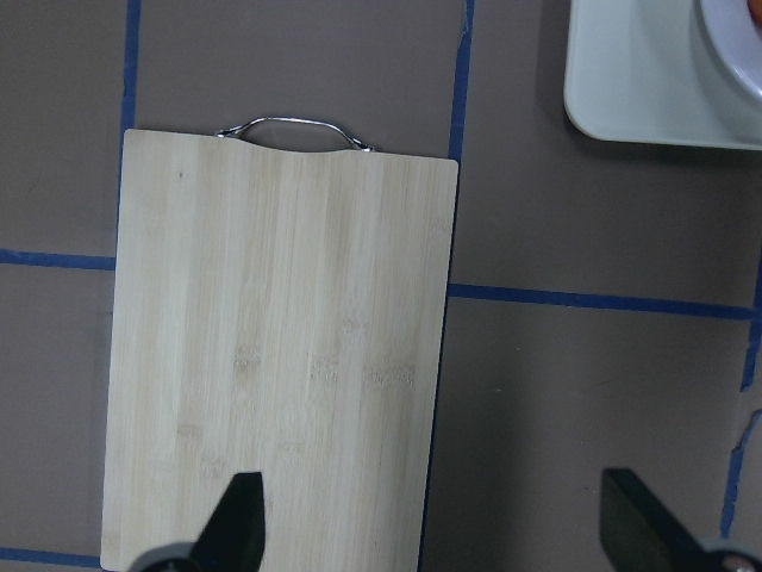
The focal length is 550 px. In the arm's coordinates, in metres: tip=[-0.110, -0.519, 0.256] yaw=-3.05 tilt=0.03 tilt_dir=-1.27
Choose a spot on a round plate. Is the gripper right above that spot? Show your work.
Round plate: pixel (734, 32)
Going straight down, the gripper lands at: (403, 339)
Gap right in the picture ≈ 0.234 m
Gap up in the picture ≈ 0.217 m
Picture right, in the arm's axes = (cos(yaw), sin(yaw)) = (cos(-3.05), sin(-3.05)) = (-0.996, -0.091)
Picture up, in the arm's axes = (-sin(yaw), cos(yaw)) = (0.091, -0.996)
Move = gap right · picture right + gap up · picture up = 0.234 · (-0.996, -0.091) + 0.217 · (0.091, -0.996) = (-0.213, -0.237) m
Target = tip + move = (-0.110, -0.519) + (-0.213, -0.237) = (-0.323, -0.756) m
Length of the move = √((-0.213)² + (-0.237)²) = 0.319 m
Lined up (within 0.02 m)? 0.319 ≥ 0.02, so no
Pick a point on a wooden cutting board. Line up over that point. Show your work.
Wooden cutting board: pixel (279, 294)
Going straight down, the gripper lands at: (403, 339)
Gap right in the picture ≈ -0.090 m
Gap up in the picture ≈ 0.033 m
Picture right, in the arm's axes = (cos(yaw), sin(yaw)) = (cos(-3.05), sin(-3.05)) = (-0.996, -0.091)
Picture up, in the arm's axes = (-sin(yaw), cos(yaw)) = (0.091, -0.996)
Move = gap right · picture right + gap up · picture up = -0.090 · (-0.996, -0.091) + 0.033 · (0.091, -0.996) = (0.093, -0.025) m
Target = tip + move = (-0.110, -0.519) + (0.093, -0.025) = (-0.017, -0.544) m
Length of the move = √(0.093² + (-0.025)²) = 0.096 m
Lined up before the move (within 0.02 m)? 0.096 ≥ 0.02, so no
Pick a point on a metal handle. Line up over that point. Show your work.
Metal handle: pixel (239, 130)
Going straight down, the gripper lands at: (403, 339)
Gap right in the picture ≈ -0.118 m
Gap up in the picture ≈ 0.152 m
Picture right, in the arm's axes = (cos(yaw), sin(yaw)) = (cos(-3.05), sin(-3.05)) = (-0.996, -0.091)
Picture up, in the arm's axes = (-sin(yaw), cos(yaw)) = (0.091, -0.996)
Move = gap right · picture right + gap up · picture up = -0.118 · (-0.996, -0.091) + 0.152 · (0.091, -0.996) = (0.131, -0.141) m
Target = tip + move = (-0.110, -0.519) + (0.131, -0.141) = (0.021, -0.660) m
Length of the move = √(0.131² + (-0.141)²) = 0.192 m
Lined up before the move (within 0.02 m)? 0.192 ≥ 0.02, so no
